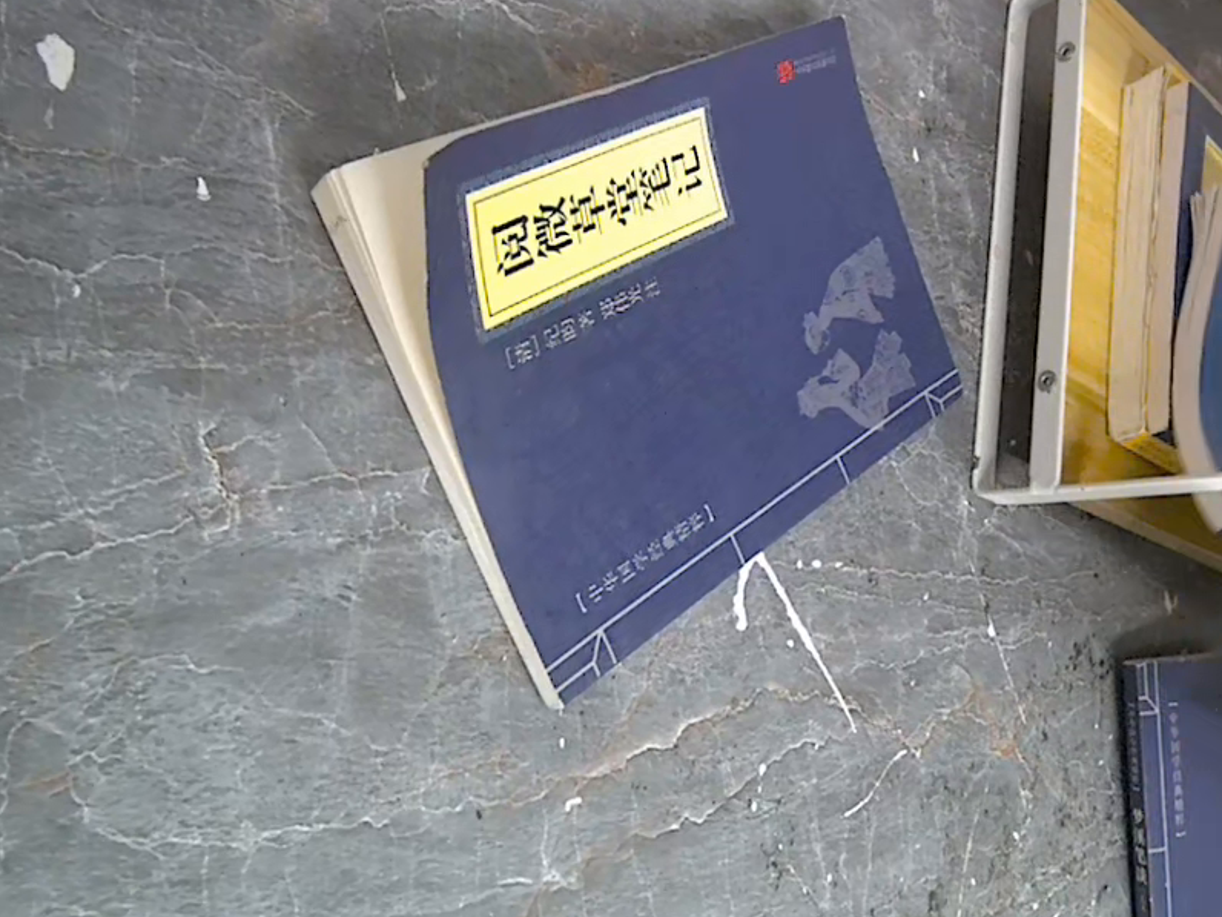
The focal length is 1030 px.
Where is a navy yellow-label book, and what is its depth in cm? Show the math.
Pixel: (677, 364)
Edges: (572, 99), (770, 544)
Size in pixels = √((770 - 572)² + (544 - 99)²) = 487 px
Real size ≈ 12.9 cm
Depth = focal length · real size / size in pixels = 1030 · 12.9 / 487 = 27.3 cm
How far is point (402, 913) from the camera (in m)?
0.231
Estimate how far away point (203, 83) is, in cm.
22.7
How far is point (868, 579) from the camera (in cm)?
34.0
